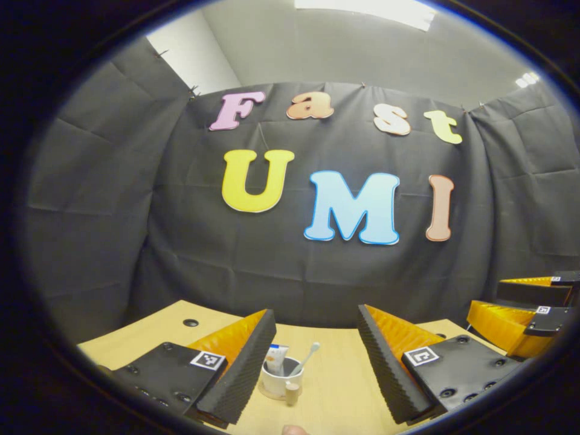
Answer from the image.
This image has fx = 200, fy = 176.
Checking: how far is the spot at pixel (240, 183) from my camera right now?
(A) 540 millimeters
(B) 898 millimeters
(C) 1496 millimeters
(D) 2490 millimeters
B
Looking at this photo, what's the depth of the spot at pixel (313, 140)?
(A) 3636 millimeters
(B) 1817 millimeters
(C) 454 millimeters
(D) 908 millimeters
D
If you stretched a string from the spot at pixel (313, 140) straight to the spot at pixel (402, 212), how long would it be?
(A) 275 millimeters
(B) 593 millimeters
B
Give the 3D distance separating the spot at pixel (329, 231) and the spot at pixel (263, 267).
(A) 503 millimeters
(B) 338 millimeters
B
I want to know how far the spot at pixel (418, 112) is from the spot at pixel (240, 183).
(A) 2293 millimeters
(B) 1177 millimeters
B
How far does the camera sit from the spot at pixel (196, 197)?
(A) 228 millimeters
(B) 906 millimeters
(C) 114 millimeters
(D) 455 millimeters
B
